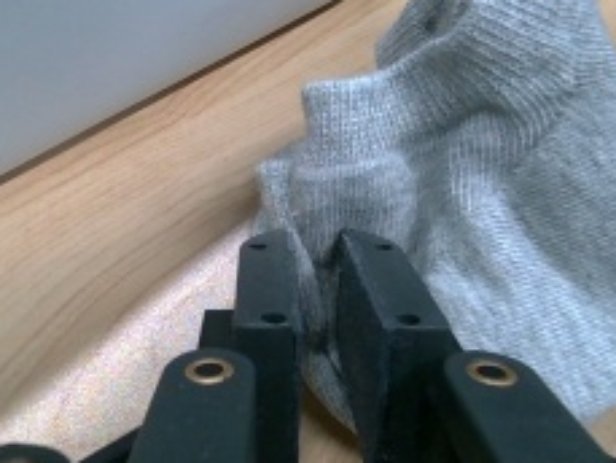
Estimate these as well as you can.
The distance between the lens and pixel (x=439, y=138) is 97 mm.
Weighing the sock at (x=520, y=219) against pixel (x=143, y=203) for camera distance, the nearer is the sock at (x=520, y=219).
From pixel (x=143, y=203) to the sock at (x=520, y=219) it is 78 mm.
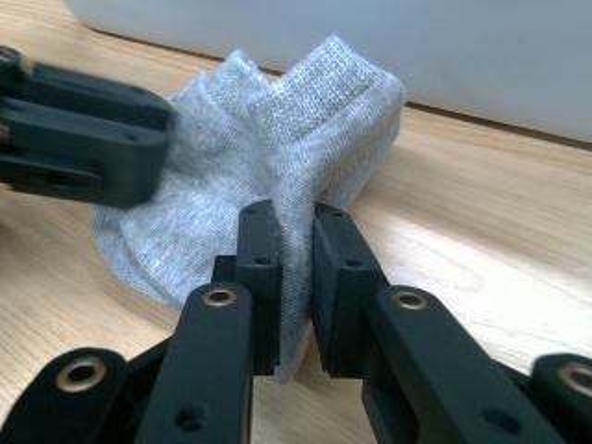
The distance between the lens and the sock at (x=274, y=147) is 93 mm.
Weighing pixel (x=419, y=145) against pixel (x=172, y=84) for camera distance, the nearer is pixel (x=419, y=145).
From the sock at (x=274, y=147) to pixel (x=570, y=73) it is 83 mm.
